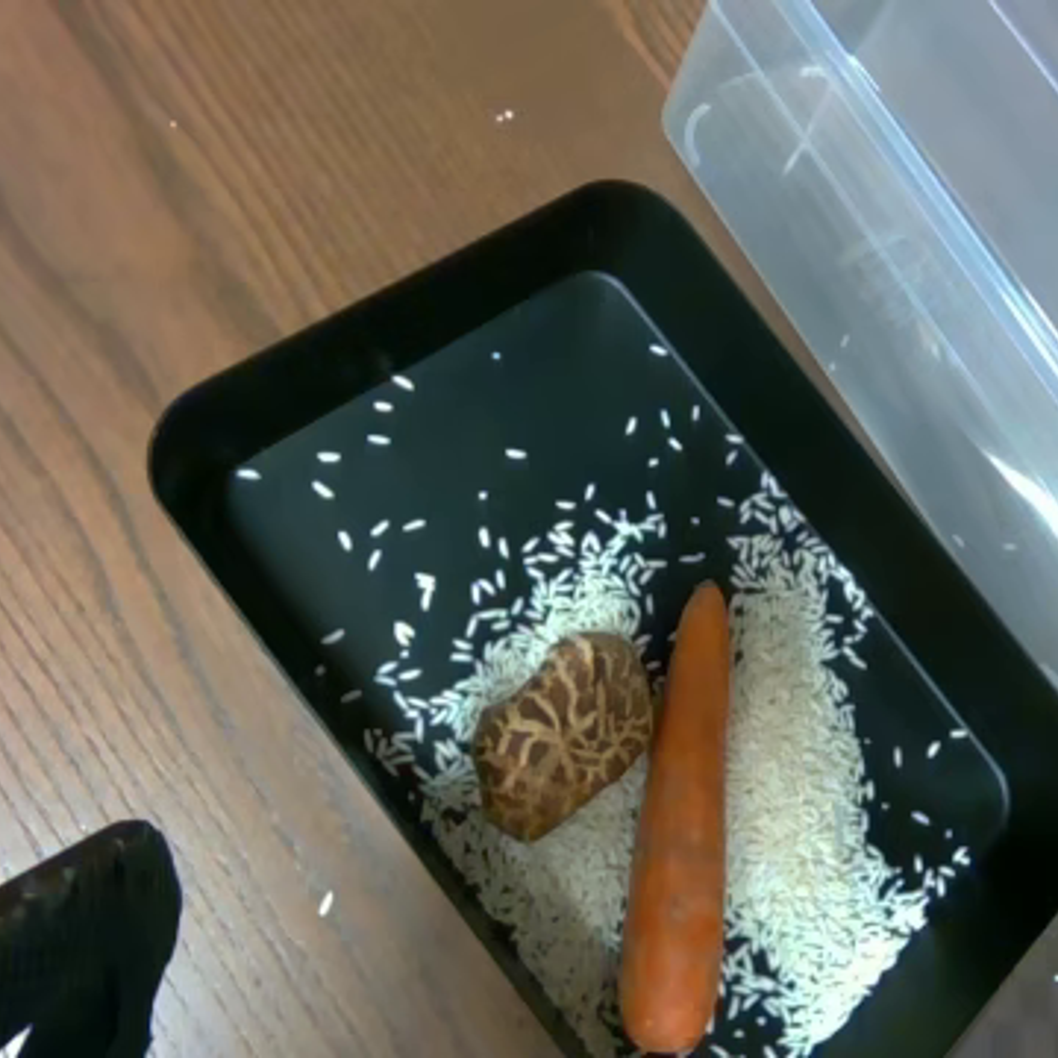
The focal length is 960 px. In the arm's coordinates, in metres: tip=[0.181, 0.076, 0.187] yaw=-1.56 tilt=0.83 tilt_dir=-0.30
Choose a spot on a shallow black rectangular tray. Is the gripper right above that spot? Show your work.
Shallow black rectangular tray: at (586, 283)
Going straight down, the gripper lands at: (407, 852)
Gap right in the image: about 0.048 m
Gap up in the image: about 0.196 m
Image right, in the arm's axes = (cos(yaw), sin(yaw)) = (cos(-1.56), sin(-1.56)) = (0.011, -1.000)
Image up, in the arm's axes = (-sin(yaw), cos(yaw)) = (1.000, 0.011)
Move = gap right * image right + gap up * image up = 0.048 * (0.011, -1.000) + 0.196 * (1.000, 0.011) = (0.197, -0.046) m
New position = tip + move = (0.181, 0.076) + (0.197, -0.046) = (0.378, 0.030) m
Distance to move = sqrt(0.197^2 + (-0.046)^2) = 0.202 m
Lined up (within 0.02 m)? 0.202 >= 0.02, so no
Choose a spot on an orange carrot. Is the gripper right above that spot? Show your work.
Orange carrot: at (677, 868)
Going straight down, the gripper lands at: (407, 852)
Gap right in the image: about 0.073 m
Gap up in the image: about -0.003 m
Image right, in the arm's axes = (cos(yaw), sin(yaw)) = (cos(-1.56), sin(-1.56)) = (0.011, -1.000)
Image up, in the arm's axes = (-sin(yaw), cos(yaw)) = (1.000, 0.011)
Move = gap right * image right + gap up * image up = 0.073 * (0.011, -1.000) + (-0.003) * (1.000, 0.011) = (-0.002, -0.073) m
New position = tip + move = (0.181, 0.076) + (-0.002, -0.073) = (0.179, 0.003) m
Distance to move = sqrt((-0.002)^2 + (-0.073)^2) = 0.073 m
Lined up (within 0.02 m)? 0.073 >= 0.02, so no
